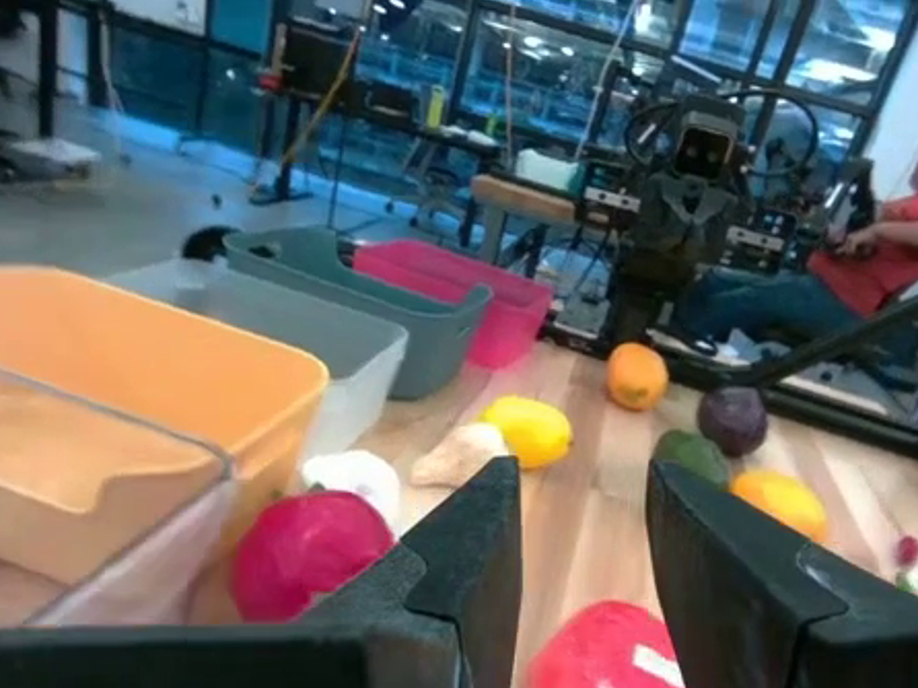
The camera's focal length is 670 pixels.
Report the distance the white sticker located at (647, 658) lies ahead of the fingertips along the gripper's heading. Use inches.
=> 4.2in
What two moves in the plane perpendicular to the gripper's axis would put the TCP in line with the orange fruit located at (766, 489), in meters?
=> right by 0.153m, down by 0.170m
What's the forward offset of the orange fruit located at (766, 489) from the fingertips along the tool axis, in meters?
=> 0.301m
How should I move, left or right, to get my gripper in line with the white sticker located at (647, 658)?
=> right
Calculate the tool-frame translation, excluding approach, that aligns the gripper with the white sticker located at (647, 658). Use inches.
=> right by 1.5in, down by 5.2in
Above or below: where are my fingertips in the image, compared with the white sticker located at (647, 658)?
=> above
